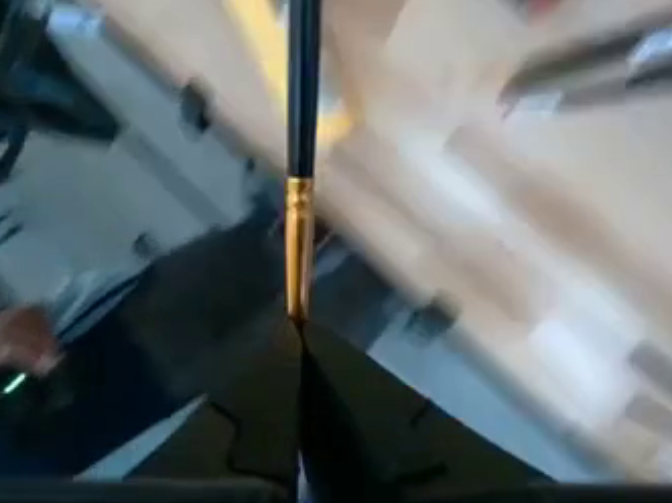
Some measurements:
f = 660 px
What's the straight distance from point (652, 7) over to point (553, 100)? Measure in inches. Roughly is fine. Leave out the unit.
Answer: 3
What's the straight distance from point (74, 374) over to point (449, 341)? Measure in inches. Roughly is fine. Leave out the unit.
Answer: 21
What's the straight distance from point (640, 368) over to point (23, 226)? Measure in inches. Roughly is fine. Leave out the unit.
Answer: 155
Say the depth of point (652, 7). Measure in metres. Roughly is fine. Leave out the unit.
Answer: 0.36
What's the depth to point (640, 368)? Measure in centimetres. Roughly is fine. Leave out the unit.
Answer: 50
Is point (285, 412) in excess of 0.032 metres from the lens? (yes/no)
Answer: Yes.
